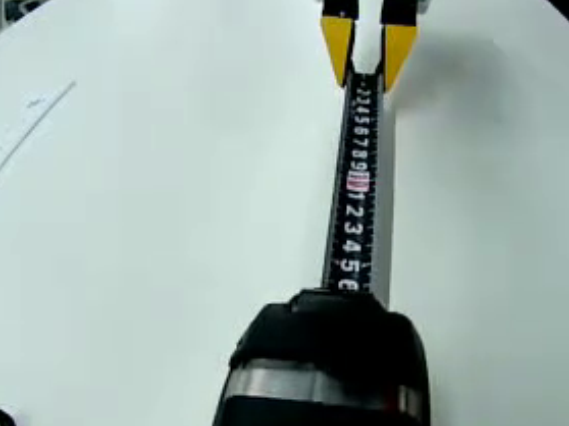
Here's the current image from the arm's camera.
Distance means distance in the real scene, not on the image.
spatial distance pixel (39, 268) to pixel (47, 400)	0.090 meters
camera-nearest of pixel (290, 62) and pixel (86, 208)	pixel (86, 208)
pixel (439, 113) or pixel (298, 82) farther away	pixel (298, 82)
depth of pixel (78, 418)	0.160 meters
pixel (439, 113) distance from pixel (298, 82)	0.111 meters
